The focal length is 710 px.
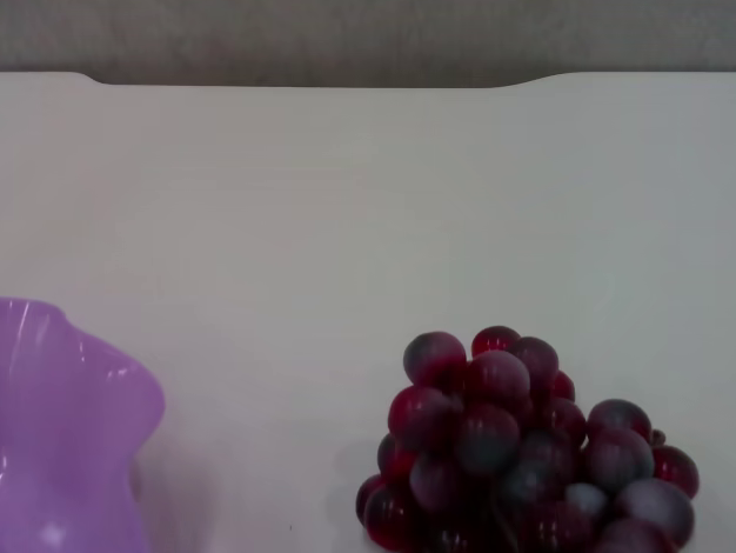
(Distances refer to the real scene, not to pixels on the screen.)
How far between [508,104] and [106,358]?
310 mm

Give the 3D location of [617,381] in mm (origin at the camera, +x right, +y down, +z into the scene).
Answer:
(95, 40, 272)

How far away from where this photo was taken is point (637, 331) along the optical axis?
0.291 metres

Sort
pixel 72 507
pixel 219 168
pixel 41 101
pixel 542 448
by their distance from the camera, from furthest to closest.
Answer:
pixel 41 101, pixel 219 168, pixel 72 507, pixel 542 448

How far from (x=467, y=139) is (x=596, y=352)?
0.615ft

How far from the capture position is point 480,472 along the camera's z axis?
192mm

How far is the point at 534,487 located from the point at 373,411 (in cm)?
9.7

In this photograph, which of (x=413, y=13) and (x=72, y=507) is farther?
(x=413, y=13)

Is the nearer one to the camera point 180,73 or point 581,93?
point 581,93

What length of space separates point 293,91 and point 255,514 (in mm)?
343

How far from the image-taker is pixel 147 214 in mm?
407

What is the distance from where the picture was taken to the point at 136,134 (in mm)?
489

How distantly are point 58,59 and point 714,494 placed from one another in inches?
22.89

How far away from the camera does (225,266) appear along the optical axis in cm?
36.0

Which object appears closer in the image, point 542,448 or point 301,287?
point 542,448

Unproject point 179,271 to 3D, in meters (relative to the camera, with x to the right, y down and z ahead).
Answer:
(-0.095, -0.003, 0.361)

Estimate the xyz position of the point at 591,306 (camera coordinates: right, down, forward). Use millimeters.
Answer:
(96, 13, 306)

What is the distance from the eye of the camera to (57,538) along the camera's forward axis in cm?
24.4

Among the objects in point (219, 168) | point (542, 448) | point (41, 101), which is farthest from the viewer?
point (41, 101)

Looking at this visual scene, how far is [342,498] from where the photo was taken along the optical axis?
0.246 m

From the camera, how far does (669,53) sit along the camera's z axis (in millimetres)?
456

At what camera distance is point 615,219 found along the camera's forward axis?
35.2 centimetres

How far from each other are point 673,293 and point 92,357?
0.234 metres
